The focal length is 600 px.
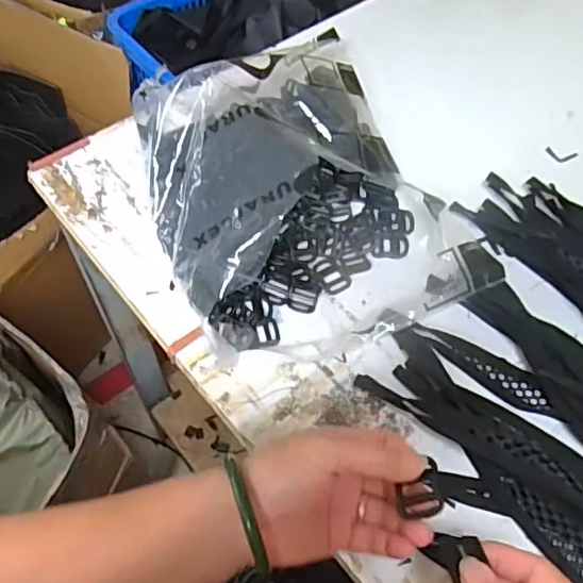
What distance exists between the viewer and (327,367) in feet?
1.691

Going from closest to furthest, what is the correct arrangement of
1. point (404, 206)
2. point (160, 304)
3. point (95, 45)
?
point (160, 304), point (404, 206), point (95, 45)

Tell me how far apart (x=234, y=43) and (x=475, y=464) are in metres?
0.882

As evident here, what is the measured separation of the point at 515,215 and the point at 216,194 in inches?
11.72

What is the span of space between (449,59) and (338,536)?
1.939ft

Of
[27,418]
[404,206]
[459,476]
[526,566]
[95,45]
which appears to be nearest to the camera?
[526,566]

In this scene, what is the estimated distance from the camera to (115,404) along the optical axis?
1259 mm

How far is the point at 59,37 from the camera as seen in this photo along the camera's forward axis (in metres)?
1.005

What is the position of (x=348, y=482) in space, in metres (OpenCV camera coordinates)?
(0.036, 0.122, 0.384)

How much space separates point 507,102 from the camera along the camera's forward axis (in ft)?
2.318

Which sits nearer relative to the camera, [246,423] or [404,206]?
[246,423]

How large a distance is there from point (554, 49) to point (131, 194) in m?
0.546

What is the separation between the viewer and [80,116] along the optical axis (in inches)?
44.70

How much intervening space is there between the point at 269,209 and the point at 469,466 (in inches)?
10.28

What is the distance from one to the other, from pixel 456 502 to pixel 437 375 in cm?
10.1

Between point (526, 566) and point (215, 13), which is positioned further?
point (215, 13)

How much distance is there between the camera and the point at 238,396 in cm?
50.1

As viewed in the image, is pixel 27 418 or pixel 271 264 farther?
pixel 27 418

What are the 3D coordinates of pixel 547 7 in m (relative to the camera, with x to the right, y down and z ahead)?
(0.333, -0.369, 0.785)

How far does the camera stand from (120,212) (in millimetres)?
595

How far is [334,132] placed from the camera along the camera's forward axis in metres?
0.606

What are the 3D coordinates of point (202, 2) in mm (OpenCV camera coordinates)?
(-152, -494, 1031)

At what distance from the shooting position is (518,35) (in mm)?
759
